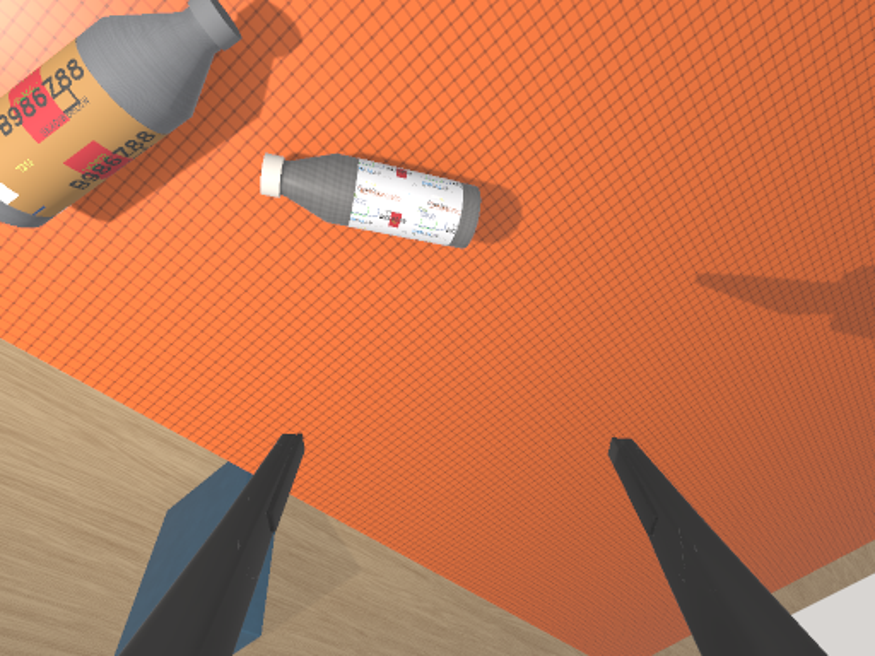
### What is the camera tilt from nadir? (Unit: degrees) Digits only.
33

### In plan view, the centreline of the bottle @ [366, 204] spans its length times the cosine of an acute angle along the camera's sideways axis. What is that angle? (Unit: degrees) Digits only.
15

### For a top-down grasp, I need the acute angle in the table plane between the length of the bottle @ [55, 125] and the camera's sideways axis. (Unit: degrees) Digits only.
30

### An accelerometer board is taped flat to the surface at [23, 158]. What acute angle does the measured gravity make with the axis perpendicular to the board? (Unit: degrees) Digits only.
1

